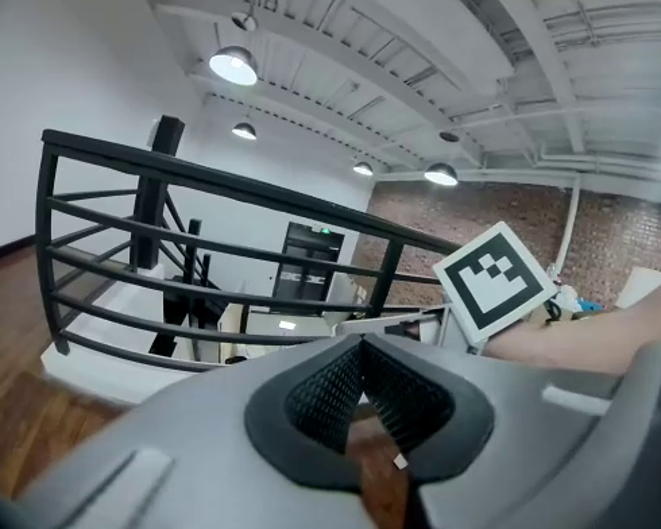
<question>Of the spot at pixel (185, 333) and the spot at pixel (188, 308), is the latter farther from the camera? Format: JSON</question>
<answer>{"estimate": true}</answer>
<question>Of the spot at pixel (235, 278) and the spot at pixel (462, 205), which one is farther from the camera? Format: JSON</question>
<answer>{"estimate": "spot at pixel (235, 278)"}</answer>
<question>Quick sanity check: the spot at pixel (448, 228) more than 5.3 m out from the camera? Format: JSON</question>
<answer>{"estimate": false}</answer>
<question>The spot at pixel (254, 242) vs the spot at pixel (256, 104): is the first one nearer the camera? Format: JSON</question>
<answer>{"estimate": false}</answer>
